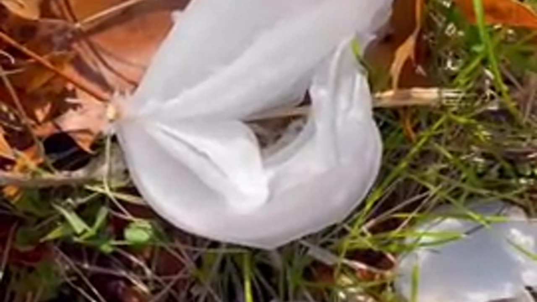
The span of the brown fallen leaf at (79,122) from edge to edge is 2cm.
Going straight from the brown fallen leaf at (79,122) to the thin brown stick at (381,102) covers 9cm.
